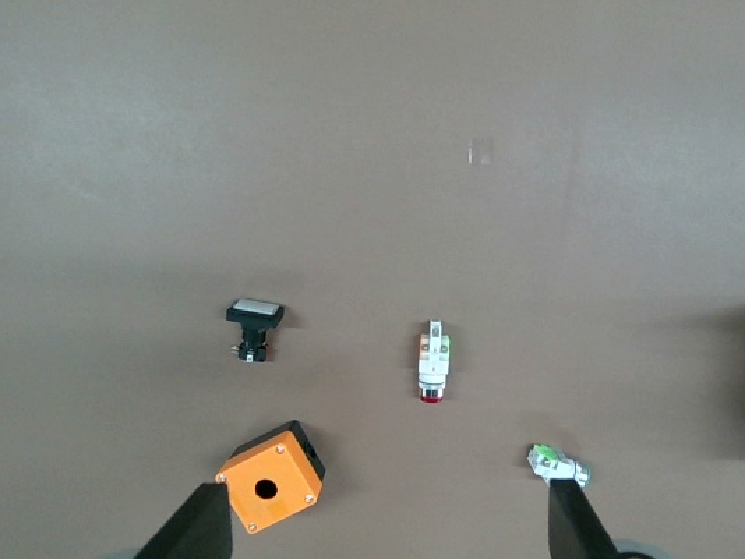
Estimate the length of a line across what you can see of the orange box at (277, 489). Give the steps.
Actual size: about 8.1 cm
Endpoints: (252, 443), (292, 515)
Size in the image = sqrt((292 - 252)^2 + (515 - 443)^2) = 82 px
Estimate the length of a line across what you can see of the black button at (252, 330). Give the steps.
Actual size: about 6.4 cm
Endpoints: (249, 361), (256, 300)
Size in the image = sqrt((256 - 249)^2 + (361 - 300)^2) = 61 px
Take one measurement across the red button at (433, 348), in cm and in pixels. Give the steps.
Actual size: about 8.6 cm
Endpoints: (433, 319), (433, 402)
Size in the image = 402 - 319 = 83 px
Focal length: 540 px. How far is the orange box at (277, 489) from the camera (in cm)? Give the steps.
Depth = focal length * actual size / size in the image = 540 * 8.1 / 82 = 53.3 cm
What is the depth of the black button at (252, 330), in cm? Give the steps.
Depth = focal length * actual size / size in the image = 540 * 6.4 / 61 = 56.7 cm
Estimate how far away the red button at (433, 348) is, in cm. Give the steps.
Depth = focal length * actual size / size in the image = 540 * 8.6 / 83 = 56.0 cm
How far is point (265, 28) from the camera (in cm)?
52.3
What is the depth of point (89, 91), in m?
0.53
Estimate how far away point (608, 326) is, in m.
0.58
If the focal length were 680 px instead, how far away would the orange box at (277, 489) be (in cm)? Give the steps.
Depth = focal length * actual size / size in the image = 680 * 8.1 / 82 = 67.2 cm
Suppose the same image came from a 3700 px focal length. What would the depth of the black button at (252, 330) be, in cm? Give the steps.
Depth = focal length * actual size / size in the image = 3700 * 6.4 / 61 = 388.2 cm
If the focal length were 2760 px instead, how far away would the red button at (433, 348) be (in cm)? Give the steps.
Depth = focal length * actual size / size in the image = 2760 * 8.6 / 83 = 286.0 cm
